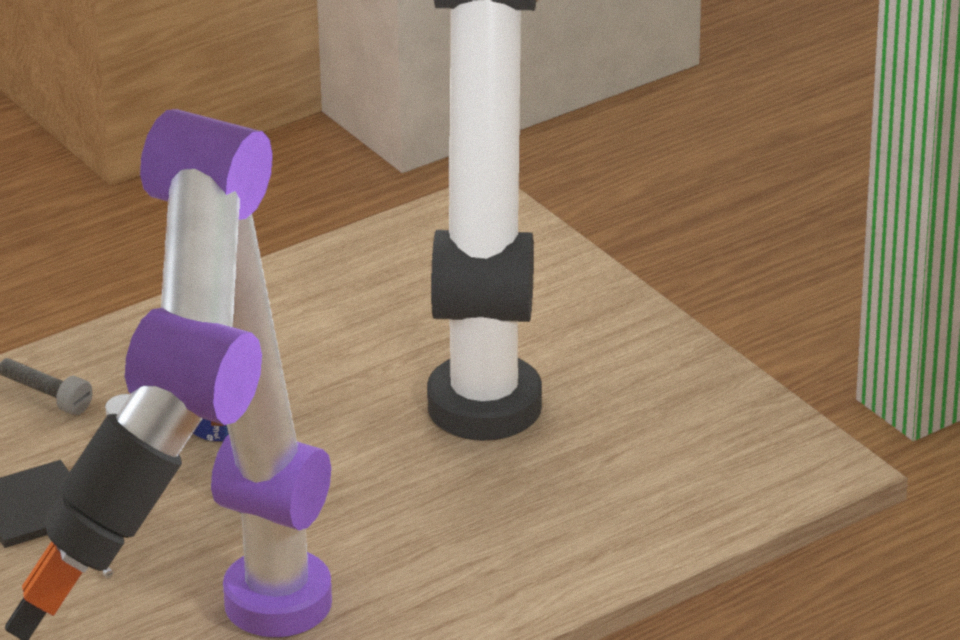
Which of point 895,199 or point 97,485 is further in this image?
point 895,199

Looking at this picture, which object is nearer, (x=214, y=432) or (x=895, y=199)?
(x=214, y=432)

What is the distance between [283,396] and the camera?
3.210 meters

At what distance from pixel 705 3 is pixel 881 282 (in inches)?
45.81

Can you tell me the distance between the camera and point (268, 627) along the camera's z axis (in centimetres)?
333.3

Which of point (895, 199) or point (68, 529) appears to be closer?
point (68, 529)

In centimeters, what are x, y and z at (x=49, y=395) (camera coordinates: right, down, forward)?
(-44.2, 7.8, 365.4)

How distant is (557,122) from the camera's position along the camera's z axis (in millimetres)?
5386

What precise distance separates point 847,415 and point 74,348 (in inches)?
53.57

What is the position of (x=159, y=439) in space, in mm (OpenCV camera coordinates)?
(-260, 97, 2887)

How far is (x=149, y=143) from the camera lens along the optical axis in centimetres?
300.7

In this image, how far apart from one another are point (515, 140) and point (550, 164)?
1790mm

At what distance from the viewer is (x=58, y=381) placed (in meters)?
3.650

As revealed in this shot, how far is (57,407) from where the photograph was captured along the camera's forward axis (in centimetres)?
365.8

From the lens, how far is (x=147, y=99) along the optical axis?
5208mm

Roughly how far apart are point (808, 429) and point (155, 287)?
162.7 cm

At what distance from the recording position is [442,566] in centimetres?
343.1
